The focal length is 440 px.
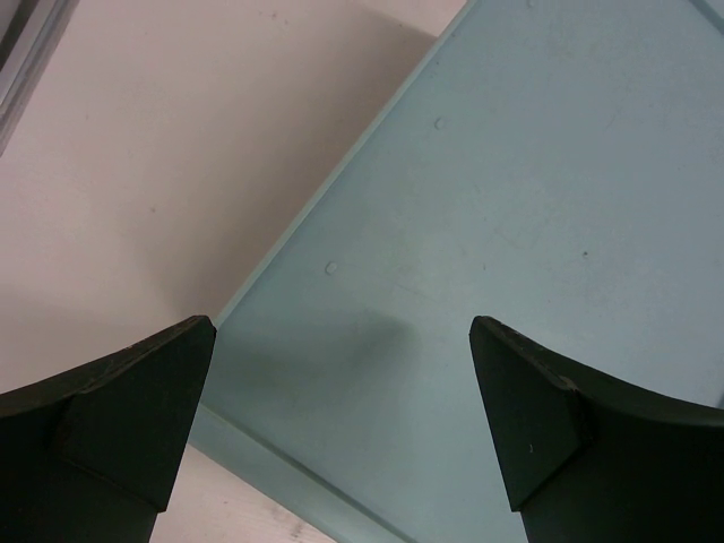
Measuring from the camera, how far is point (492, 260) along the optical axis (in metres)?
0.196

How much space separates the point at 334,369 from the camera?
0.177 meters

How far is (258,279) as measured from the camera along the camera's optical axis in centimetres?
17.1

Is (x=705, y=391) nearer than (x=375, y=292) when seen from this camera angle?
No

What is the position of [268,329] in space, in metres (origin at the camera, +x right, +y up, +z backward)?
(-0.037, -0.020, -0.171)

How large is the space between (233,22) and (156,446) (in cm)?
33.3

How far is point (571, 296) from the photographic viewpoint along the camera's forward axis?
0.204 m

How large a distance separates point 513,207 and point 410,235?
0.168 ft

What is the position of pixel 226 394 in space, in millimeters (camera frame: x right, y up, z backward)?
(-52, -44, -167)

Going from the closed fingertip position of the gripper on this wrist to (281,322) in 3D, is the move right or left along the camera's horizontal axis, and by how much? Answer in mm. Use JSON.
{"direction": "left", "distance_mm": 27}

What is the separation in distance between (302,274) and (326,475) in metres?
0.080

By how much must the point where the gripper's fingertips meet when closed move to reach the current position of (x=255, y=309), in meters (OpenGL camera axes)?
(-0.036, 0.004, -0.021)

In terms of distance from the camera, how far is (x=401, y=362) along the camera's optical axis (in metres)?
0.184

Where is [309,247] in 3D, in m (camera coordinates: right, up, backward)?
(-0.022, 0.012, -0.177)

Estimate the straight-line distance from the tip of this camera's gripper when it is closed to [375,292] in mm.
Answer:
36

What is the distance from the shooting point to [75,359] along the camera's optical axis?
0.975ft

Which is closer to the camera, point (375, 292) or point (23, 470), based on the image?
point (23, 470)

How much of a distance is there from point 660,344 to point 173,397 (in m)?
0.218

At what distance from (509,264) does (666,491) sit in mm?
145

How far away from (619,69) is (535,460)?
0.675 ft

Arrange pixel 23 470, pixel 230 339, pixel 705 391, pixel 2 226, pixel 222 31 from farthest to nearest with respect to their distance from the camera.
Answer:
pixel 222 31
pixel 2 226
pixel 705 391
pixel 230 339
pixel 23 470

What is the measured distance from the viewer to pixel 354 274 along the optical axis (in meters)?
0.181

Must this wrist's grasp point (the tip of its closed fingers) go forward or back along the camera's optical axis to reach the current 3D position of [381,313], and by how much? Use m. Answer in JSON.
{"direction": "forward", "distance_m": 0.033}

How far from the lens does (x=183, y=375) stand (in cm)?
12.3

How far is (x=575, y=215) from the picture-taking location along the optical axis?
0.677 feet

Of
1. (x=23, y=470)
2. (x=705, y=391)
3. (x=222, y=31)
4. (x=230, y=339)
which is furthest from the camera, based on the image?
(x=222, y=31)

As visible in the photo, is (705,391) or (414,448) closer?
(414,448)
